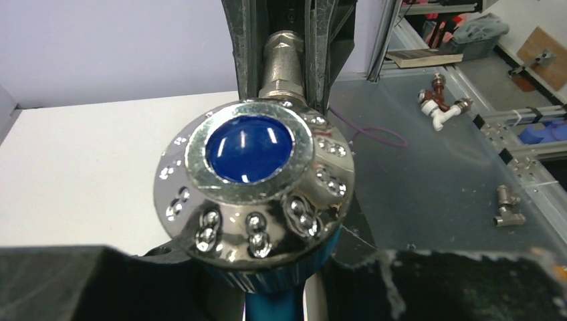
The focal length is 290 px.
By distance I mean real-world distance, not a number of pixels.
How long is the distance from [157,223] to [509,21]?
2991mm

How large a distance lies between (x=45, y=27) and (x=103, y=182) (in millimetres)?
398

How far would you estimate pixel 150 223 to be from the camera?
0.580m

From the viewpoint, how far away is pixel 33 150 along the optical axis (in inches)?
27.26

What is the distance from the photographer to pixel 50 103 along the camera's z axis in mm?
830

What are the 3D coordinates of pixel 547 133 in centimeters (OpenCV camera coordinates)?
(67.5, -7.9, 74.5)

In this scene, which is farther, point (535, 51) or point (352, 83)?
point (535, 51)

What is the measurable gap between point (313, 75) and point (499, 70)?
2915 millimetres

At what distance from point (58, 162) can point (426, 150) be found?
87.8 centimetres

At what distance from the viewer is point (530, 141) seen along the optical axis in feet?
2.390

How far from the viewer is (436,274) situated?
0.104 feet

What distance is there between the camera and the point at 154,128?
74.4 centimetres

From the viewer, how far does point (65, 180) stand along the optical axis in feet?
2.101

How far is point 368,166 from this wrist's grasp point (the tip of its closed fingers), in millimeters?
557

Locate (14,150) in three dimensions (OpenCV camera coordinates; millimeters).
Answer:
(-660, -33, 694)

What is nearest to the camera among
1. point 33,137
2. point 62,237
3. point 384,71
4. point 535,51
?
point 62,237

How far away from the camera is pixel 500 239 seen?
22.30 inches

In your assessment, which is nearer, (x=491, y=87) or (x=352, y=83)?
(x=352, y=83)

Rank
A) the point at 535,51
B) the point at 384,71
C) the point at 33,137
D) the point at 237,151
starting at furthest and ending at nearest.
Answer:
1. the point at 535,51
2. the point at 384,71
3. the point at 33,137
4. the point at 237,151

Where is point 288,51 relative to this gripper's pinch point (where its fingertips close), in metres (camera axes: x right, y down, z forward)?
(0.005, -0.072, -0.006)

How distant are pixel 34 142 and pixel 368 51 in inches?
35.55

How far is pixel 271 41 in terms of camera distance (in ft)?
0.482

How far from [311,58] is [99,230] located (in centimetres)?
60.8

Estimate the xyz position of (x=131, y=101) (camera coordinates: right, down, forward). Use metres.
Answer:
(-0.438, -0.175, 0.808)

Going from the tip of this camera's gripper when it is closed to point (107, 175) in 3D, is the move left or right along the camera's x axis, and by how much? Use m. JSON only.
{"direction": "left", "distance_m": 0.401}

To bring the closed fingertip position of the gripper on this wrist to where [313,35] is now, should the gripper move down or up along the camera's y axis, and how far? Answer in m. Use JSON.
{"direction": "up", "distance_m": 0.076}

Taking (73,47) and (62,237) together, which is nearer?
(62,237)
